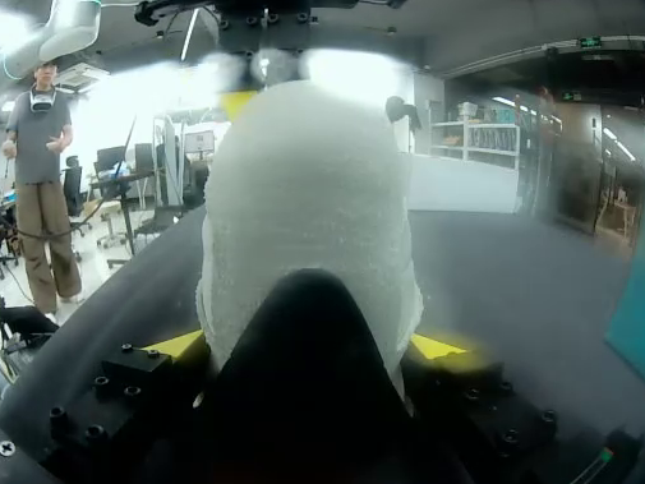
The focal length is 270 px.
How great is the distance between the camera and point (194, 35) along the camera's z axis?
10.585 feet

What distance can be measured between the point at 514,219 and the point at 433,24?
175.39 inches

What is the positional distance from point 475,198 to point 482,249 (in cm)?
24.7

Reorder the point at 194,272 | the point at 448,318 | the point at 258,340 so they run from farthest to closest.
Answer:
the point at 194,272 > the point at 448,318 > the point at 258,340

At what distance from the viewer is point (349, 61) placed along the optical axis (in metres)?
3.974

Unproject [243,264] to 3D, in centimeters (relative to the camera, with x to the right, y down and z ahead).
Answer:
(-2.3, 0.7, 7.6)

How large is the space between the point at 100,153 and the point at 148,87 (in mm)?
1428

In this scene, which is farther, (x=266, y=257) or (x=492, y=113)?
(x=492, y=113)

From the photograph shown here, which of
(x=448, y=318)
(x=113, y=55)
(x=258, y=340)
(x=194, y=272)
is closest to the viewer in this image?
(x=258, y=340)

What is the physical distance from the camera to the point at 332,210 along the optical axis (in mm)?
75

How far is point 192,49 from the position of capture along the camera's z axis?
332.9 cm

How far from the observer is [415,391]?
0.080m

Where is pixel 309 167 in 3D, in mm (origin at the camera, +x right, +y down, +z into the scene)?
(-3, -20, 72)

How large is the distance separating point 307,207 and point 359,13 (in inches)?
184.70

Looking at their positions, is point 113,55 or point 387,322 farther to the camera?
point 113,55

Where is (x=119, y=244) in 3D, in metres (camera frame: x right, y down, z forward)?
(-2.122, 0.029, 2.249)

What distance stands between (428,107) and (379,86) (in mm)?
1064

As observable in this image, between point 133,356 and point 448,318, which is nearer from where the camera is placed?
point 133,356

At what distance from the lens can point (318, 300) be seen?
2.88 inches

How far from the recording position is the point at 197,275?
214 mm

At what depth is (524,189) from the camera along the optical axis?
2.674 m

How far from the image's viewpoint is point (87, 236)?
2461 mm

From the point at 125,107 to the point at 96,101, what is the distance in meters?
0.681
